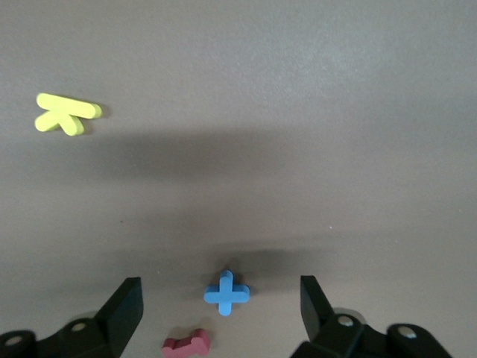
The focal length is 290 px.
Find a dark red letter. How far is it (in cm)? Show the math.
Pixel: (187, 344)
Edge pixels: (163, 345), (210, 341)
Apparent size = sqrt((210 - 163)^2 + (345 - 341)^2) = 47 px
Real size ≈ 3.4 cm
Distance = focal length * real size / apparent size = 290 * 3.4 / 47 = 21.0 cm
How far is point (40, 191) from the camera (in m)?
0.181
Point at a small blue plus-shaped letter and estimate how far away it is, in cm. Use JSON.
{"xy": [227, 293], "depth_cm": 18.9}
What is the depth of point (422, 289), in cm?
19.3
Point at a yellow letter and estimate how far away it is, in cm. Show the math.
Pixel: (64, 116)
Edge pixels: (65, 133), (70, 99)
Apparent size = sqrt((70 - 65)^2 + (133 - 99)^2) = 34 px
Real size ≈ 2.0 cm
Distance = focal length * real size / apparent size = 290 * 2.0 / 34 = 17.1 cm
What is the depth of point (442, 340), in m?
0.202
